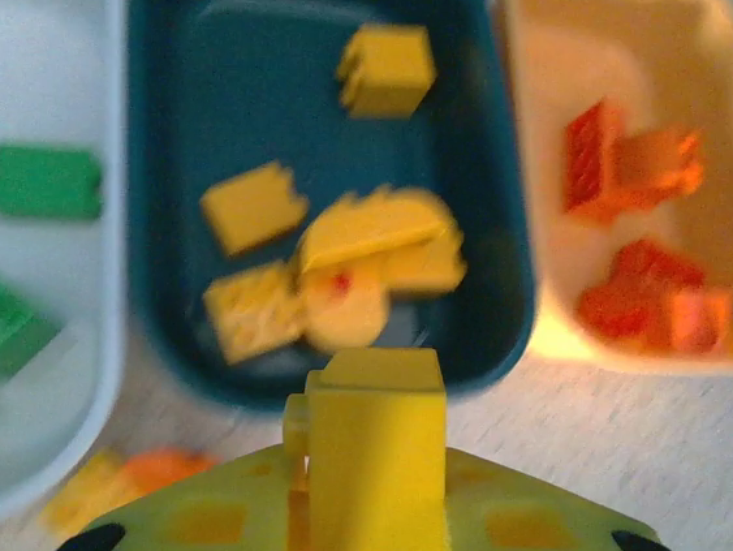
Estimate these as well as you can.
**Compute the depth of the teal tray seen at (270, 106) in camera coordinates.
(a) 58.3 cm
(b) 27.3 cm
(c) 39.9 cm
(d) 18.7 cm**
b

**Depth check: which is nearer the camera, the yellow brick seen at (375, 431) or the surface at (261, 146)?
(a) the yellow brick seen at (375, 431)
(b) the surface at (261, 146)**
a

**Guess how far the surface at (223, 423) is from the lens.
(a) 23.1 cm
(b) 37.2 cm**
a

